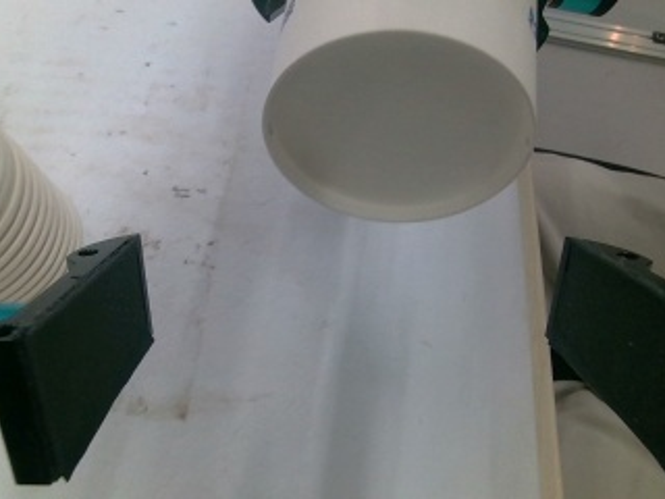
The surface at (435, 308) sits 20 cm from the camera.
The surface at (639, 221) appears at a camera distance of 39 cm.
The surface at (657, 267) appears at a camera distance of 38 cm.
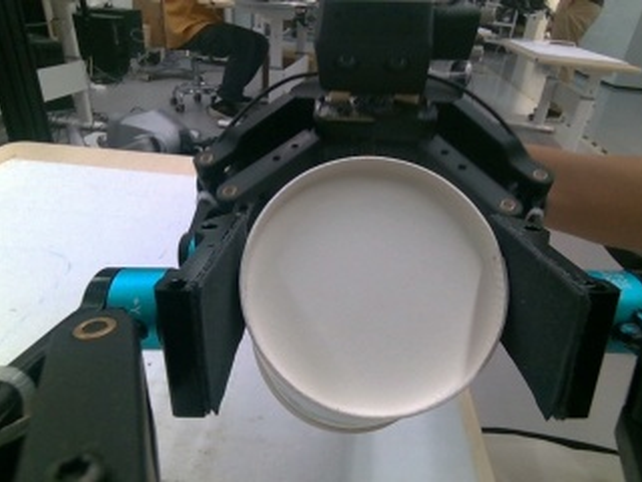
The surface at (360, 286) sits 8 cm from the camera.
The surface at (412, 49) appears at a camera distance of 16 cm.
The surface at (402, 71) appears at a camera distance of 16 cm.
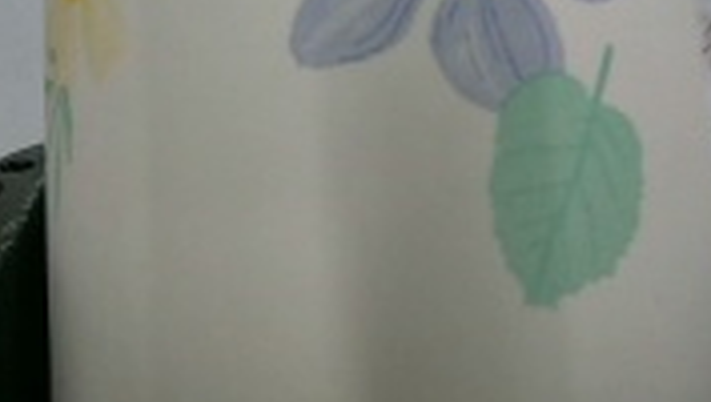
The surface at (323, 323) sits 6 cm from the camera.
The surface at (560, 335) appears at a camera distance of 6 cm.
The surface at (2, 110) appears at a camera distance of 19 cm.
